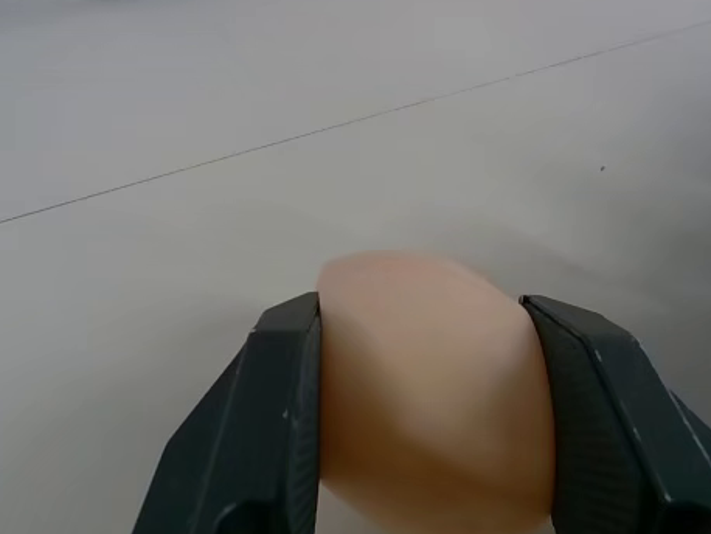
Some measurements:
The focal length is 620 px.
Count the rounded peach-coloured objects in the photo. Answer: There is one rounded peach-coloured object.
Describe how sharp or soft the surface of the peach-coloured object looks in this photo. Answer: Its surface looks soft and slightly blurred, with little fine detail.
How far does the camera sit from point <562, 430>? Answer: ~7.7cm
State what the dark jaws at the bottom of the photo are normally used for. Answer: Gripping and holding objects
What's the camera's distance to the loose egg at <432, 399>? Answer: ~7.8cm
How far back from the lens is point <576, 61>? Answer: ~19.0cm
